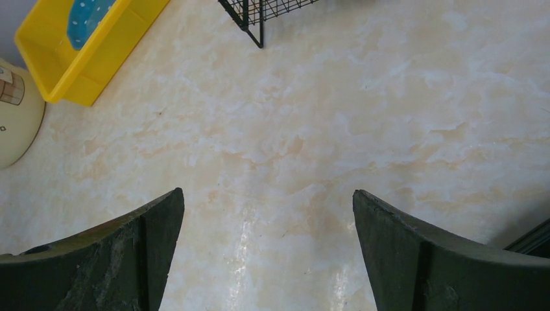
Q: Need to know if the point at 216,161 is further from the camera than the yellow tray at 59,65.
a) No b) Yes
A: a) No
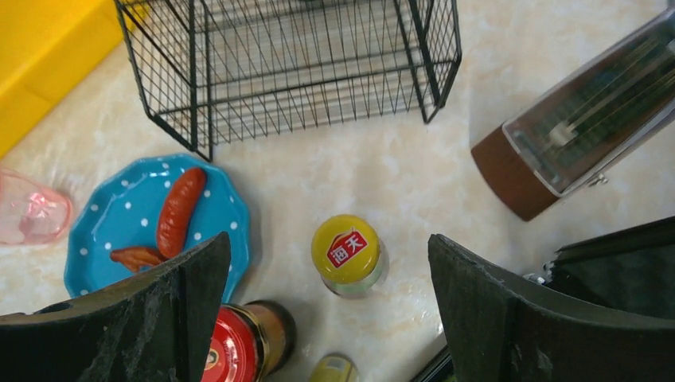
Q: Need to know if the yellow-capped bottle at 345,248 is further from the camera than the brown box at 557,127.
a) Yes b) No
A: b) No
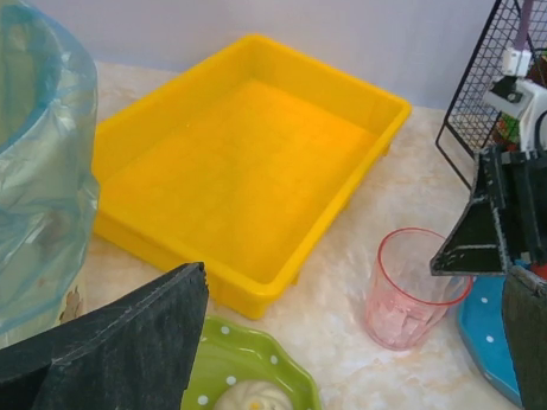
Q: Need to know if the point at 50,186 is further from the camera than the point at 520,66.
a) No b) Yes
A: a) No
